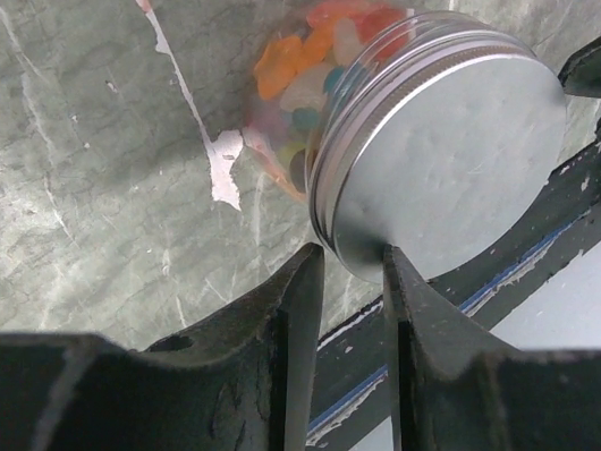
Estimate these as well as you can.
[request] the round silver metal lid, width
[cm] Digits only.
[reply] 7.6
[request] To grasp the jar at (407, 104), what opening width is needed? [cm] Digits only.
[reply] 6.8
[request] What's the physical length of the jar at (407, 104)? [cm] Digits only.
[reply] 10.3
